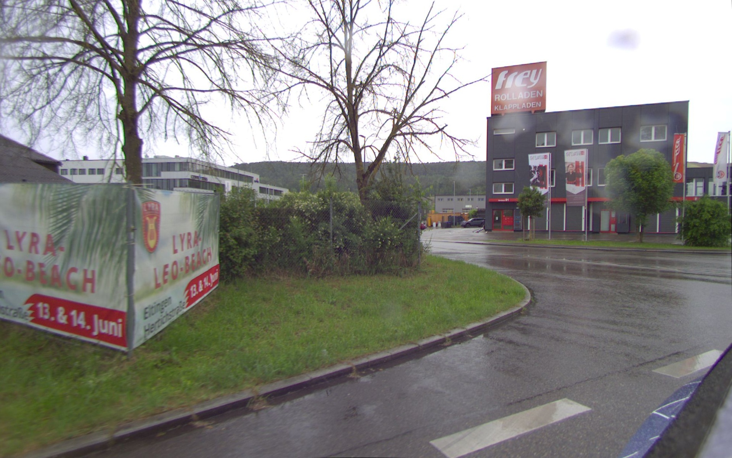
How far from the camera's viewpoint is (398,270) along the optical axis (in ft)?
35.3

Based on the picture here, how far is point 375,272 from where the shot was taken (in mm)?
10212

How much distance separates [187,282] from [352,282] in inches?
154

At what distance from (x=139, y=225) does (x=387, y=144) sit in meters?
9.11

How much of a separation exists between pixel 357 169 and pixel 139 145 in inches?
247

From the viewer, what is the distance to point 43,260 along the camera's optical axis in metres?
4.58

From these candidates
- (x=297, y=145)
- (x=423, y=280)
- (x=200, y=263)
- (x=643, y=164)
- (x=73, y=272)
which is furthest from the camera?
(x=643, y=164)

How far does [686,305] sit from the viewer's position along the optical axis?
23.9 ft

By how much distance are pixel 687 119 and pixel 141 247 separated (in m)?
45.8

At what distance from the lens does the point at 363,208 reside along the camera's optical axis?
40.6 ft

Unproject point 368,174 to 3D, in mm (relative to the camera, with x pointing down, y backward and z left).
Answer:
(-1600, -12571, -242)

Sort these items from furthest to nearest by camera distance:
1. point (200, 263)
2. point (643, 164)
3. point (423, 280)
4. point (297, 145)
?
point (643, 164)
point (297, 145)
point (423, 280)
point (200, 263)

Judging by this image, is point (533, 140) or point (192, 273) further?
point (533, 140)

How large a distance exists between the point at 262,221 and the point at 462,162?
242 inches

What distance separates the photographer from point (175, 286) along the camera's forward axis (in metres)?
5.24

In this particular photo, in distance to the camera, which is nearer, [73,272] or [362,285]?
[73,272]

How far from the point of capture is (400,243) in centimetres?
1284

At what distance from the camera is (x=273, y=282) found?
27.6ft

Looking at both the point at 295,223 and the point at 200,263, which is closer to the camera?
the point at 200,263

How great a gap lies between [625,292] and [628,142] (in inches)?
1397

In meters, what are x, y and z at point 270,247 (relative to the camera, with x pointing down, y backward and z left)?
(0.58, -10.00, 2.38)

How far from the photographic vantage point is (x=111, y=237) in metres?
4.08

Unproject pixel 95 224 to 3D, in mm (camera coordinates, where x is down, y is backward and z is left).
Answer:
(-2, -4208, 2959)
